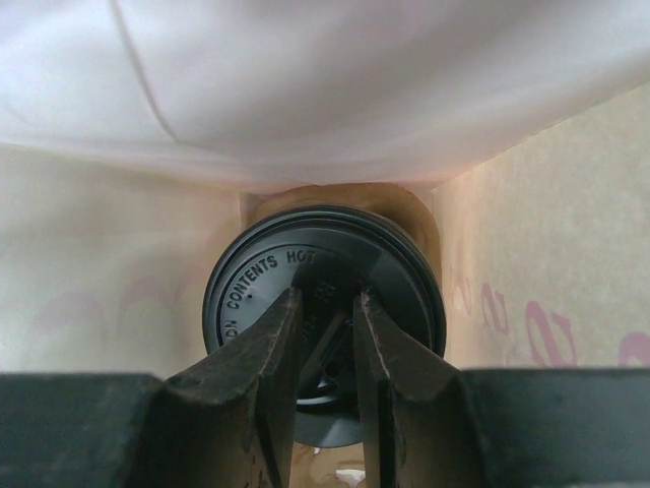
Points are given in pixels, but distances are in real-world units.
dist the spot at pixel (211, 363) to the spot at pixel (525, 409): 0.066 m
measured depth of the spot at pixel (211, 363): 0.086 m
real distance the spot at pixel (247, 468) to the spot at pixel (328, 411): 0.108 m
